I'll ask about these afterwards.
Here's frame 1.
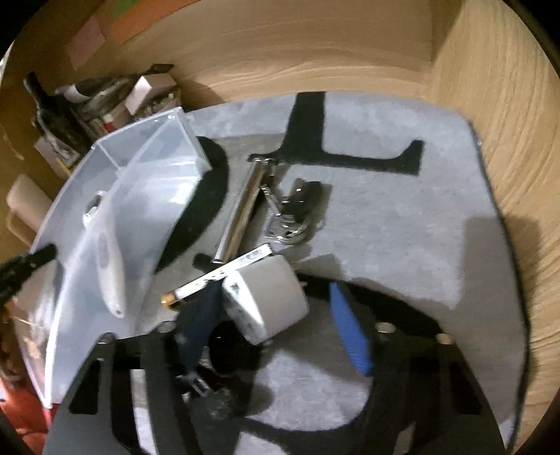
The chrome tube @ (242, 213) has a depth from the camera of 6.4 inches.
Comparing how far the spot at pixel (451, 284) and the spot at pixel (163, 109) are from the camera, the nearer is the spot at pixel (451, 284).
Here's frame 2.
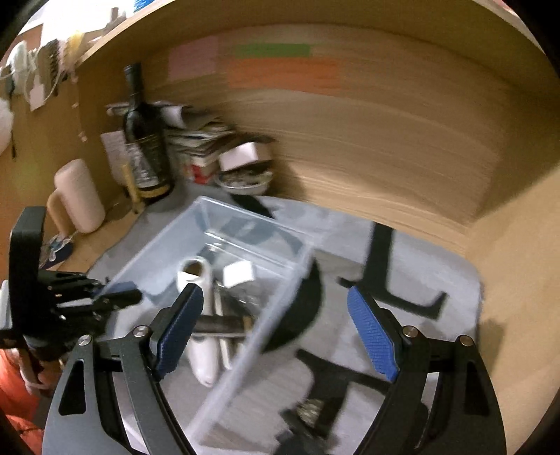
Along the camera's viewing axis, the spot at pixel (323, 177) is 15.7 inches out.
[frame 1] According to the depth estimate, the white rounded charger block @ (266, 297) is 3.8 inches from the camera.
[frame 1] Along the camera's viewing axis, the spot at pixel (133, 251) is 7.0 inches out.
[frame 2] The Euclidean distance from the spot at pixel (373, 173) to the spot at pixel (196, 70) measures 16.5 inches.
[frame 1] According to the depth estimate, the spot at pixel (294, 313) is 4.0 inches from the camera.
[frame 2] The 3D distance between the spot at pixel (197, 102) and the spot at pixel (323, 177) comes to 12.7 inches.
